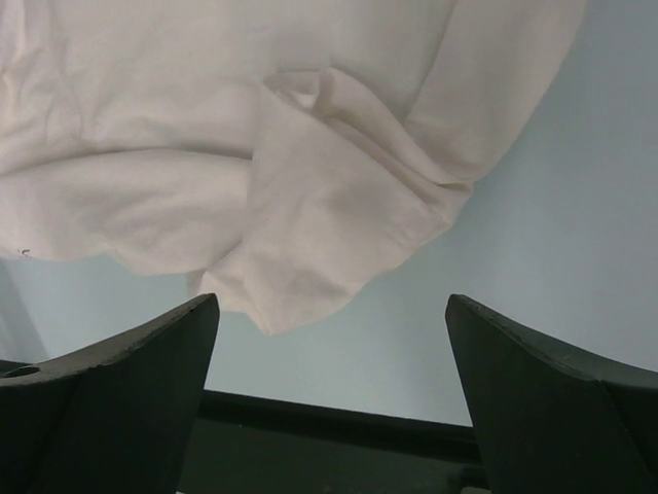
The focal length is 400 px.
Q: From the camera's point of view, which is nearer: the spot at (301, 43) or the spot at (398, 384)?
A: Comparing the spot at (301, 43) with the spot at (398, 384), the nearer to the camera is the spot at (301, 43).
Q: Need the closer of the spot at (72, 290) and the shirt at (258, 155) to the camera.
A: Between the spot at (72, 290) and the shirt at (258, 155), the one that comes first in depth is the shirt at (258, 155).
Q: i need the depth for the spot at (171, 463)
A: The spot at (171, 463) has a depth from the camera of 0.110 m.
Q: Which of the two, the spot at (504, 145) or the spot at (34, 129), is further from the camera?
A: As for the spot at (504, 145) and the spot at (34, 129), the farther away is the spot at (34, 129).
Q: distance the shirt at (258, 155) and the spot at (34, 129)
A: The spot at (34, 129) lies at a distance from the shirt at (258, 155) of about 0.233 m.
Q: What distance is the spot at (279, 28) from the camera at?
A: From the viewpoint of this photo, the spot at (279, 28) is 0.233 m away.
